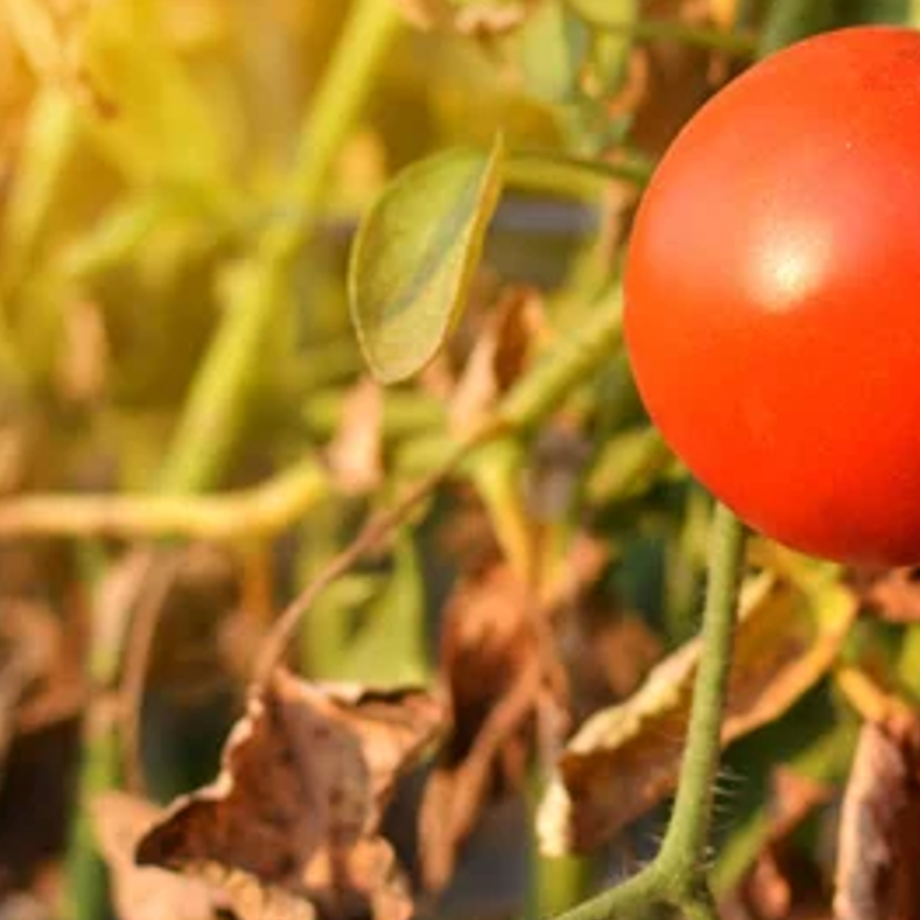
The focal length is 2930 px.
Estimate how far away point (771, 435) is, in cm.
33.4
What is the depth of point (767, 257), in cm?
33.0
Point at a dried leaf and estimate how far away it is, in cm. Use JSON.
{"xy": [480, 711], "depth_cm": 42.9}
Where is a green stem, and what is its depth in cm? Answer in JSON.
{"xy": [320, 166], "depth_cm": 48.9}
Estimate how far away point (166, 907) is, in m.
0.406
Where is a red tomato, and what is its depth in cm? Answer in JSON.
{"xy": [883, 302], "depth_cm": 32.7}
